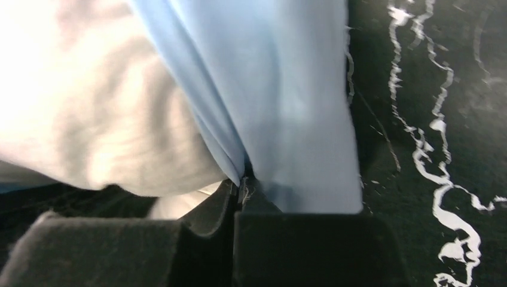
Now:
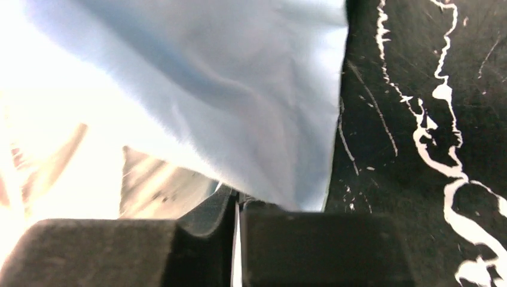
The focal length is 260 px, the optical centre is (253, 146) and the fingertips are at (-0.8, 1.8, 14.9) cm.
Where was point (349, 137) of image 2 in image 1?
[359, 159]
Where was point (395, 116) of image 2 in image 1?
[400, 141]
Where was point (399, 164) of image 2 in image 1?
[400, 177]
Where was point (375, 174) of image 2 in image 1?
[378, 187]
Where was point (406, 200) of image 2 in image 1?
[403, 204]
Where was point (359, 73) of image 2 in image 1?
[371, 108]
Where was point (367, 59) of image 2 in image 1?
[380, 99]
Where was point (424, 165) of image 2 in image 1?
[420, 177]
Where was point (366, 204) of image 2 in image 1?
[368, 210]
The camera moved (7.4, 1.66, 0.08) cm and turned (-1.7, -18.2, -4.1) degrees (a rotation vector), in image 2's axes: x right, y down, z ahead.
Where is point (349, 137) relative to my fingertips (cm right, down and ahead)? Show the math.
Same point in image 1: (359, 159)
Lens distortion: small
With the camera's turn undone = (359, 159) rotated by (1.7, 18.2, 4.1) degrees = (472, 166)
Disparity in x = 472 − 349 = 123 px
Pixels from centre = 472 − 253 = 219 px
Depth = (focal length × move right − pixels from centre × move ahead) ÷ disparity = (260 × 7.4 − 219 × 0.08) ÷ 123 = (1924 − 17.52) ÷ 123 = 1906.48 ÷ 123 = 15.5 cm
Right of the camera = (x − centre x) × depth ÷ focal length = (349 − 253) × 15.5 ÷ 260 = 5.7 cm
Down from the camera = (y − centre y) × depth ÷ focal length = (137 − 146) × 15.5 ÷ 260 = -0.5 cm
From the fingertips = (right, down, depth) − fingertips = (5.7, -0.5, 15.5) − (-0.8, 1.8, 14.9) = (6.5, -2.3, 0.6) cm
Is that point where the fingertips would close? no
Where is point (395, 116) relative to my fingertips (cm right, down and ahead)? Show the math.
Same point in image 1: (400, 141)
Lens distortion: small
With the camera's turn undone = (400, 141) rotated by (1.7, 18.2, 4.1) degrees = (539, 148)
Disparity in x = 539 − 395 = 144 px
Pixels from centre = 539 − 253 = 286 px
Depth = (focal length × move right − pixels from centre × move ahead) ÷ disparity = (260 × 7.4 − 286 × 0.08) ÷ 144 = (1924 − 22.88) ÷ 144 = 1901.12 ÷ 144 = 13.2 cm
Right of the camera = (x − centre x) × depth ÷ focal length = (395 − 253) × 13.2 ÷ 260 = 7.2 cm
Down from the camera = (y − centre y) × depth ÷ focal length = (116 − 146) × 13.2 ÷ 260 = -1.5 cm
From the fingertips = (right, down, depth) − fingertips = (7.2, -1.5, 13.2) − (-0.8, 1.8, 14.9) = (8.0, -3.3, -1.7) cm
Is that point where the fingertips would close? no
